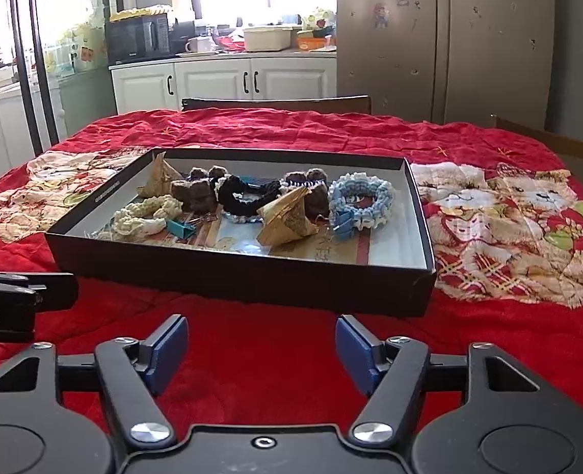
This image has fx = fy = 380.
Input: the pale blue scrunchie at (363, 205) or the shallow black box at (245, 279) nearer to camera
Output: shallow black box
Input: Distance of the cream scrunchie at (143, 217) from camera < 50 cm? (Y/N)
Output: Y
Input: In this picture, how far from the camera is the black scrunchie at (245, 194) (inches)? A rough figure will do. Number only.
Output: 15
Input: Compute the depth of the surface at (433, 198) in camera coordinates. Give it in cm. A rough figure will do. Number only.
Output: 42
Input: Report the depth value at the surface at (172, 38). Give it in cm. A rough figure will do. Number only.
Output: 184
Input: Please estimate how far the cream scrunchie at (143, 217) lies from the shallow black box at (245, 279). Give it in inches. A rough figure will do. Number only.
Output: 6
